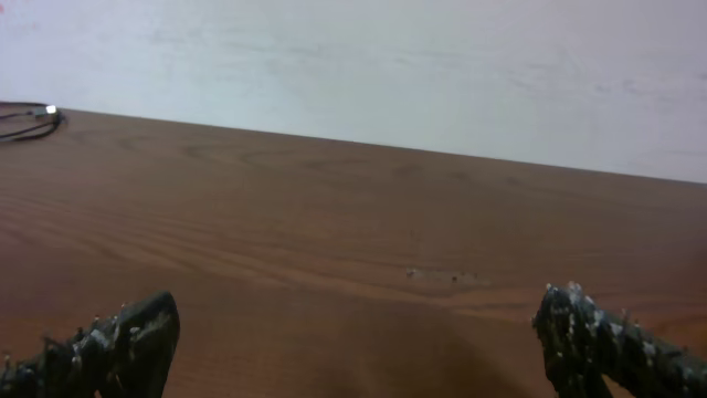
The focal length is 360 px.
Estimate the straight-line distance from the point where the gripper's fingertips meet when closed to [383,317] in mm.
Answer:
223

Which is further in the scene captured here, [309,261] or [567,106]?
[567,106]

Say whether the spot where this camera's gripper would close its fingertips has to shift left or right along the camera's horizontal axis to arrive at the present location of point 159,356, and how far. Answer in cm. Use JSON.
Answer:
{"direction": "left", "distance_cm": 4.5}

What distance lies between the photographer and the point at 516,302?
0.329 metres

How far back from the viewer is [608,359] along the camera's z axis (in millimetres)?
70

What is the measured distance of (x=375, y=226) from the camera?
1.369 feet

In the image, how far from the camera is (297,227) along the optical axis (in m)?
0.406

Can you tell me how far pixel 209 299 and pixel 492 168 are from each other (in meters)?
0.451

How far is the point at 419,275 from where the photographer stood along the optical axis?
0.351 metres

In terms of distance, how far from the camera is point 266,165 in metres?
0.528

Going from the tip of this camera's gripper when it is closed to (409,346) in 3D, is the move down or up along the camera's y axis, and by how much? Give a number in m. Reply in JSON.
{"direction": "down", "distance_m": 0.084}

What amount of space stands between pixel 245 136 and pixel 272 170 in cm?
13.6

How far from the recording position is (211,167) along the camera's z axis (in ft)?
1.685

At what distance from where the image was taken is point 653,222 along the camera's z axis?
0.458m

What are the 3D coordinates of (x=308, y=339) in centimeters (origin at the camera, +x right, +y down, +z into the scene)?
(-3.3, 11.3, 28.3)

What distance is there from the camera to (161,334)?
8.5 cm

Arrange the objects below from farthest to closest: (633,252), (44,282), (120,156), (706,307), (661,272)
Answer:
(120,156) → (633,252) → (661,272) → (706,307) → (44,282)

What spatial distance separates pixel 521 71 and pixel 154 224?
0.537m

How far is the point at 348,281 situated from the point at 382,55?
0.363 meters

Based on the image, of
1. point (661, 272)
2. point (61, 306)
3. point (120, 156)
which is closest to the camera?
point (61, 306)

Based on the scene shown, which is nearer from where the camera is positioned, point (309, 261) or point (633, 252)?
point (309, 261)

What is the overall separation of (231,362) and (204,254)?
0.128 metres

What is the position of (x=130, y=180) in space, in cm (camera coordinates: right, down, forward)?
(-28.8, -2.1, 46.8)

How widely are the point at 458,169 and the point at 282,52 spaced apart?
1.091ft

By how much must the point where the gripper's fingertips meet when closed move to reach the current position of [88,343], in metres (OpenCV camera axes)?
(-0.050, -0.007, -0.027)

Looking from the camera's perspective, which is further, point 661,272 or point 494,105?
point 494,105

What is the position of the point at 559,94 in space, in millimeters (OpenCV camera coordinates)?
(316, -155, 537)
